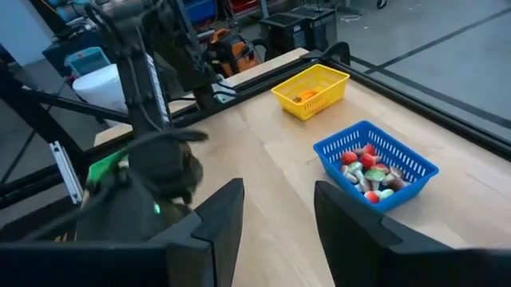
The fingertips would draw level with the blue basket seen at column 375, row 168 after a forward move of 10.9 in.
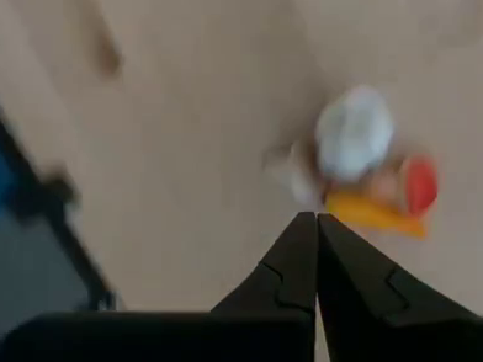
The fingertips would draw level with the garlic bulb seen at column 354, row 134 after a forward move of 2.4 in.
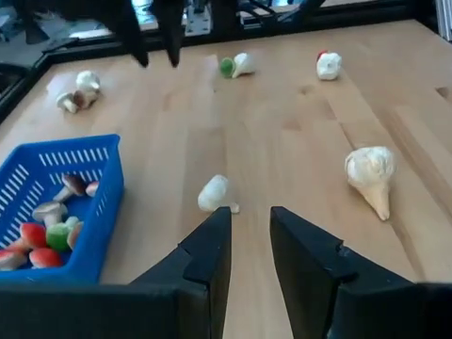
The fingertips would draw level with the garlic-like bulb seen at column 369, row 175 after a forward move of 6.0 in.
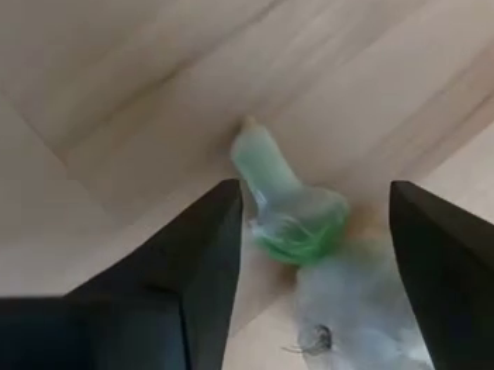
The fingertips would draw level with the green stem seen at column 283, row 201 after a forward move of 0.5 in.
